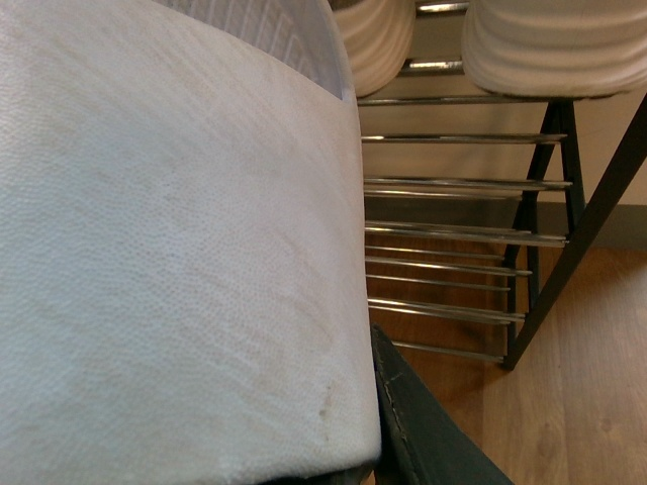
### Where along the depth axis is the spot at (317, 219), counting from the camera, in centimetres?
Somewhere near 7.1 centimetres.

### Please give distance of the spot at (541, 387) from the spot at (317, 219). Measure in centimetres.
About 66.5 centimetres.

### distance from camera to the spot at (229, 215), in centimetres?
The camera is 6.1 centimetres from the spot at (229, 215).

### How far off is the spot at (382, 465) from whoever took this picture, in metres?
Around 0.071 metres.

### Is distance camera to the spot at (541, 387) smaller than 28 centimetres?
no

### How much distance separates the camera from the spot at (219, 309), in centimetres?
Looks like 5.7 centimetres.

